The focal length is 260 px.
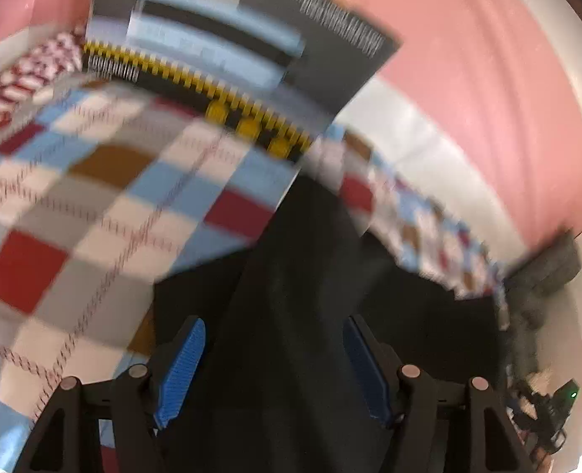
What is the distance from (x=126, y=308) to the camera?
0.17 meters

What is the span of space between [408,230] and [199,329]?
18.24 inches

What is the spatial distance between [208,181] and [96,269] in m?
0.16

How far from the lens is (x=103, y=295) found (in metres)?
0.16

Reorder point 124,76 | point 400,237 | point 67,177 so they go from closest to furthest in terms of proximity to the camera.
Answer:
point 67,177 → point 124,76 → point 400,237

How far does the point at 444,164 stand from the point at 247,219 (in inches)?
20.73

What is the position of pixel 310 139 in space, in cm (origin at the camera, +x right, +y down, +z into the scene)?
(2.8, -13.3, 33.5)

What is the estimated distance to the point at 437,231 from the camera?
567 mm

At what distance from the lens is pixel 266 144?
350mm

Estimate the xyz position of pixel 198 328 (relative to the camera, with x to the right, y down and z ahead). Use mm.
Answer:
(-40, 40, 103)

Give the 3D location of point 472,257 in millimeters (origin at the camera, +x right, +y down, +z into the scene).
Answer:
(552, 53, 637)

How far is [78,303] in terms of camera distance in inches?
5.60

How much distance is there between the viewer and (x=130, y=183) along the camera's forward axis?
219mm

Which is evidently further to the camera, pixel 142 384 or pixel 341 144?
pixel 341 144

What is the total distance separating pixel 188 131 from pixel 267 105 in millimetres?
107

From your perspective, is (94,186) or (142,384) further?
(94,186)

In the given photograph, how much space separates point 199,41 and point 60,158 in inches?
8.36

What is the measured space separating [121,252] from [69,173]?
0.353 feet

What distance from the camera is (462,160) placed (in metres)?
0.52

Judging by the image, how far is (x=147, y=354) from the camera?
0.16 m

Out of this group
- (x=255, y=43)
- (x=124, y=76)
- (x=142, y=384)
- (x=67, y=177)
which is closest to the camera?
(x=142, y=384)

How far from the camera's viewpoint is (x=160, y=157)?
0.827 ft

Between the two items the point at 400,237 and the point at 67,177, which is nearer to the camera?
the point at 67,177
